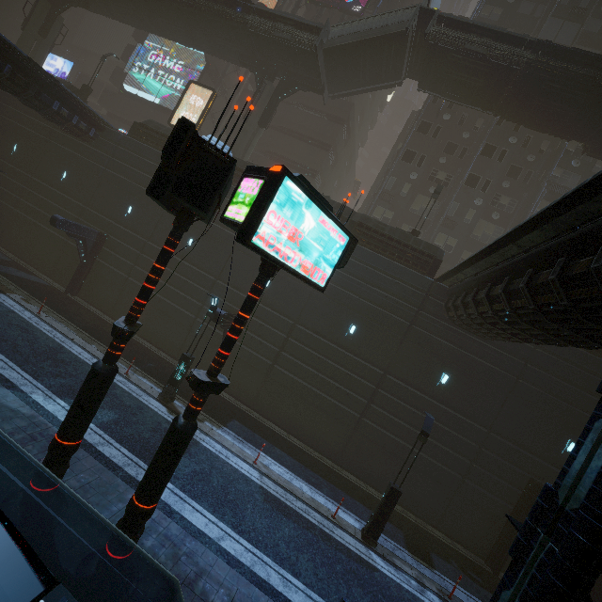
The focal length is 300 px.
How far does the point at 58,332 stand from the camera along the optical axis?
15.6 metres

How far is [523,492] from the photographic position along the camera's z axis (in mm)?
15211

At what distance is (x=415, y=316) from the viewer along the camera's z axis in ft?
57.4

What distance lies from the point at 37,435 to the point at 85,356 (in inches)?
245

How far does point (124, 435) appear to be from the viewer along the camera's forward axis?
11031mm

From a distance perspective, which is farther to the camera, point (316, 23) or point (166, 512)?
point (316, 23)

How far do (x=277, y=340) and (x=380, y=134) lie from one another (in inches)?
2945

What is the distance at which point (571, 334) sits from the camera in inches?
337

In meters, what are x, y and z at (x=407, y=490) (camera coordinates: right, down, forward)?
(5.87, 10.42, 16.55)

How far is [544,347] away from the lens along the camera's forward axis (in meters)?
15.7

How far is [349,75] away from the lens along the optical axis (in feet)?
76.1

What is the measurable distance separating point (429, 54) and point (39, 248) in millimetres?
31399

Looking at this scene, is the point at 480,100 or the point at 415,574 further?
the point at 480,100

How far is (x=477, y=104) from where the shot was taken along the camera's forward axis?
22250mm

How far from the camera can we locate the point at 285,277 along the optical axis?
18953 millimetres

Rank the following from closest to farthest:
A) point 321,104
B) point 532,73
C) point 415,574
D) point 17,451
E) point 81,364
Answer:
point 17,451 < point 415,574 < point 81,364 < point 532,73 < point 321,104

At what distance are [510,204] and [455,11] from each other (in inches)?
3414

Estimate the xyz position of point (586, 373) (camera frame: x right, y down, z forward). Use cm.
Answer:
(1450, 370, 1529)

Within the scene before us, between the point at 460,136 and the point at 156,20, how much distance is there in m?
29.6

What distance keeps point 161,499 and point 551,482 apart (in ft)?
59.6

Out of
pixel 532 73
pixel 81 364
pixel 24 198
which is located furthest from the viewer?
pixel 24 198

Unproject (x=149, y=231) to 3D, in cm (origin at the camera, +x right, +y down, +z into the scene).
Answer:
(-1066, -485, 2112)

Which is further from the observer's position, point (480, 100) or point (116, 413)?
point (480, 100)
